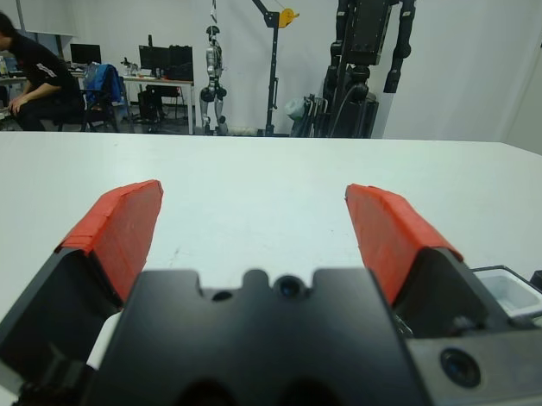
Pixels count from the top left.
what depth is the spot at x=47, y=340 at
~58 mm.
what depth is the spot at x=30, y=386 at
~50 mm.
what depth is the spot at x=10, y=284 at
~183 mm.
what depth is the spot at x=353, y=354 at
~46 mm.
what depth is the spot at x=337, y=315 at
~51 mm.
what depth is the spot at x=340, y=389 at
~41 mm.
